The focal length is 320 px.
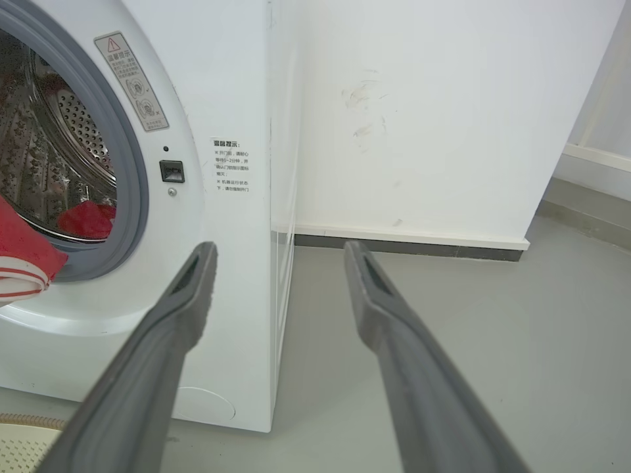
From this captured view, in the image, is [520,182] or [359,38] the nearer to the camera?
[359,38]

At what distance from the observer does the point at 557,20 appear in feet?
2.312

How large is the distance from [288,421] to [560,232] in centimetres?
112.9

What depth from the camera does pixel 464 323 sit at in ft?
2.686

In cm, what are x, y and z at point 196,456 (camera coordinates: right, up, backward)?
(-19.8, -36.9, -51.5)

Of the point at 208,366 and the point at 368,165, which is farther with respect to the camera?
the point at 368,165

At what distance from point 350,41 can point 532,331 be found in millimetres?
798

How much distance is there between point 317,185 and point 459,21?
1.615 ft

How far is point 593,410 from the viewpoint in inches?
25.77

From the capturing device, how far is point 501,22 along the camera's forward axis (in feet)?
2.333

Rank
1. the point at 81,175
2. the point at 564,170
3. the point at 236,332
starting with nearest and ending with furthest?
the point at 236,332 → the point at 81,175 → the point at 564,170

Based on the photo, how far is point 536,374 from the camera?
71.5 cm

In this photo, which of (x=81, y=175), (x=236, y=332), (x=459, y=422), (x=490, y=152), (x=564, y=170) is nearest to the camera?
(x=459, y=422)

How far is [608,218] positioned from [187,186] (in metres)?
1.391

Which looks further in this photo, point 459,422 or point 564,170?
point 564,170

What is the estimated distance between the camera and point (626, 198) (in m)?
1.262

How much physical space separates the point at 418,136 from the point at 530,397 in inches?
24.25

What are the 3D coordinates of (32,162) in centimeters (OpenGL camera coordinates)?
(-58.2, 15.3, -58.6)

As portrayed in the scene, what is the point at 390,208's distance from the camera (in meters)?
0.960

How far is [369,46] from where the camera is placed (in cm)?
74.5

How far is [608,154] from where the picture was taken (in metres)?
1.241

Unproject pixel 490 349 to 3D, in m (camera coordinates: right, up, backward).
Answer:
(0.384, -0.250, -0.759)

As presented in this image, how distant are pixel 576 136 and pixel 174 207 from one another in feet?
4.894
